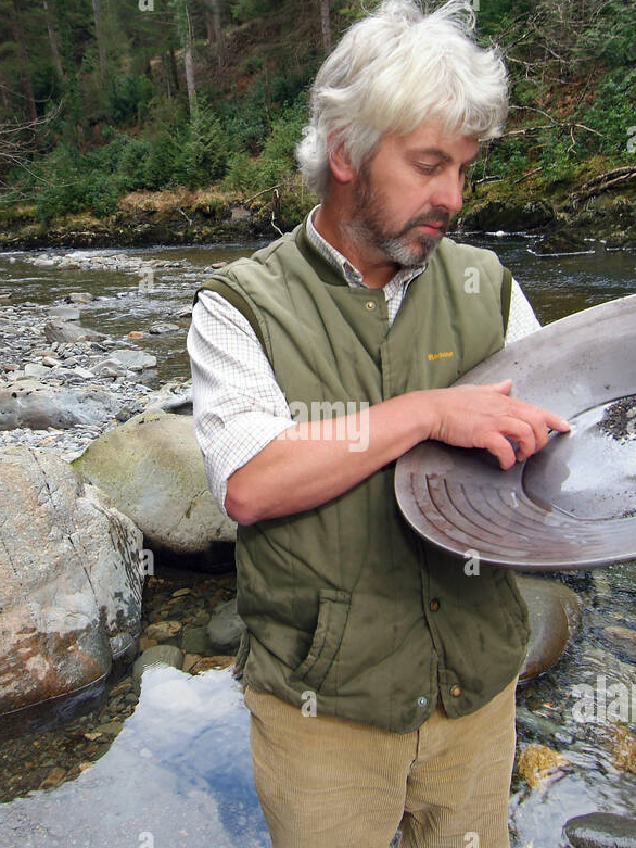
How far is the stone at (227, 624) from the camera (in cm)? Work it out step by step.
Edge pixels: (229, 600), (229, 654)
True size: about 27.1 cm
Size in pixels = 654 - 600 = 54 px
Focal length: about 780 px
Distance = focal length * true size / size in pixels = 780 * 27.1 / 54 = 391.4 cm
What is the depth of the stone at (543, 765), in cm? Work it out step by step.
Edge pixels: (521, 778), (557, 750)
True size: about 17.9 cm
Size in pixels = sqrt((557 - 521)^2 + (778 - 750)^2) = 46 px
Distance = focal length * true size / size in pixels = 780 * 17.9 / 46 = 303.5 cm
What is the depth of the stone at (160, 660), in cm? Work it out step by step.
Edge pixels: (131, 679), (182, 650)
True size: about 28.4 cm
Size in pixels = sqrt((182 - 131)^2 + (679 - 650)^2) = 59 px
Distance = focal length * true size / size in pixels = 780 * 28.4 / 59 = 375.5 cm
